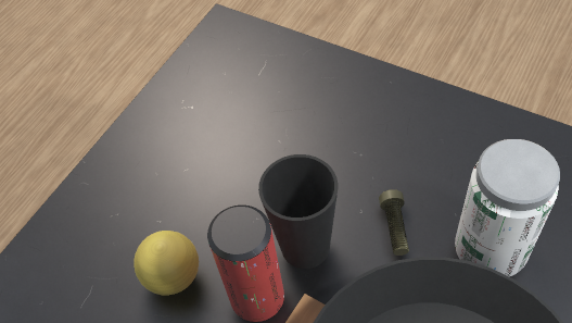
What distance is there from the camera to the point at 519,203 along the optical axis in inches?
21.51

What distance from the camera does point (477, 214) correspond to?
0.587 m

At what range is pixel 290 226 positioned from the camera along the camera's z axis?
0.594m

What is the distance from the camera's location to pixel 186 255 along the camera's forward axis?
63.9cm

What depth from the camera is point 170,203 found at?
0.736 metres

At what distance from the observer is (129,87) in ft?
6.243

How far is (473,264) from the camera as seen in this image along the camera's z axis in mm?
614

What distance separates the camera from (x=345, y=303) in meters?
0.615

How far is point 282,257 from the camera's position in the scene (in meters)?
0.687
